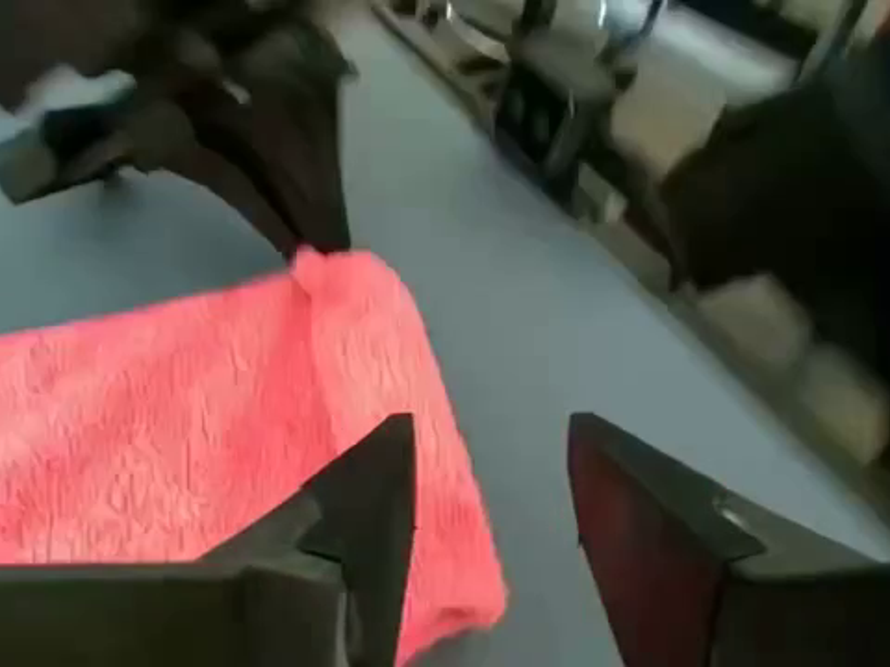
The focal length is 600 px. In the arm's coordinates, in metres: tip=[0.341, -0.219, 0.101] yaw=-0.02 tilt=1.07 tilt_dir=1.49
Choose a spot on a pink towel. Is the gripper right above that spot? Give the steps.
Pink towel: at (93, 441)
Where the gripper would land: (443, 580)
Gap right in the picture: about -0.109 m
Gap up in the picture: about 0.040 m
Picture right, in the arm's axes = (cos(yaw), sin(yaw)) = (cos(-0.02), sin(-0.02)) = (1.000, -0.020)
Picture up, in the arm's axes = (-sin(yaw), cos(yaw)) = (0.020, 1.000)
Move = gap right * picture right + gap up * picture up = -0.109 * (1.000, -0.020) + 0.040 * (0.020, 1.000) = (-0.108, 0.042) m
Target = tip + move = (0.341, -0.219) + (-0.108, 0.042) = (0.233, -0.177) m
Length of the move = sqrt((-0.108)^2 + 0.042^2) = 0.116 m
Lined up (within 0.02 m)? 0.116 >= 0.02, so no
